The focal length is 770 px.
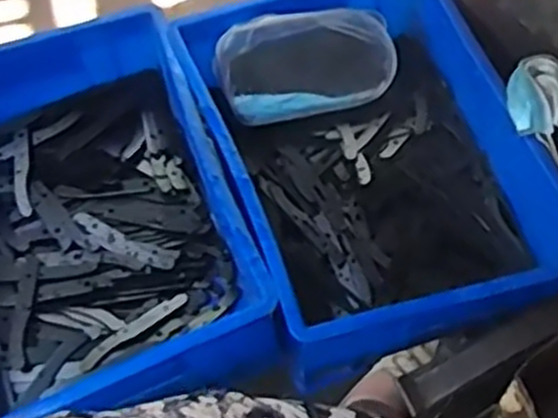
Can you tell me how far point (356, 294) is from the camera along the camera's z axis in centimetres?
78.7

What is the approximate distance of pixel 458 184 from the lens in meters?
0.829

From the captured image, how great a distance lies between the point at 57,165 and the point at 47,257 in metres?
0.111

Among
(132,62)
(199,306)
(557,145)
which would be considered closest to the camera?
(557,145)

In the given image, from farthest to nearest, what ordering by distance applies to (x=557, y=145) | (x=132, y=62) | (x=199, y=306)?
(x=132, y=62), (x=199, y=306), (x=557, y=145)

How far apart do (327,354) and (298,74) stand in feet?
1.056

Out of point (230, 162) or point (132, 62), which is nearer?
point (230, 162)

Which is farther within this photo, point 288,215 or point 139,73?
point 139,73

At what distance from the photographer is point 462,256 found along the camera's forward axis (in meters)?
0.787

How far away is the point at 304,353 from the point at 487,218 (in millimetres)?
255

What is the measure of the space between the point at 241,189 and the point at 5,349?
0.279 metres

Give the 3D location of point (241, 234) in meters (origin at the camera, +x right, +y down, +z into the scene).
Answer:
(-0.033, 0.023, 0.693)

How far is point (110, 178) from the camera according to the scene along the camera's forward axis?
852mm

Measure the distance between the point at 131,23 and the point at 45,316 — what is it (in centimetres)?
33.4

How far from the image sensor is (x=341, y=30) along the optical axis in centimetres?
84.3

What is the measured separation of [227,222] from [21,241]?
0.255 meters

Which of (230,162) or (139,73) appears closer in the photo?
(230,162)

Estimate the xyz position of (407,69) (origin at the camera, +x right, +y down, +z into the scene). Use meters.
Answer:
(0.149, -0.162, 0.881)

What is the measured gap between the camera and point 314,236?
80.4 cm

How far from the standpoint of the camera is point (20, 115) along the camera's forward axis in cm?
90.6

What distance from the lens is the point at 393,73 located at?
0.855 meters

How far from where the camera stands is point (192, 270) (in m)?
0.814

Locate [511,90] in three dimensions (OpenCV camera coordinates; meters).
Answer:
(0.226, -0.116, 0.725)
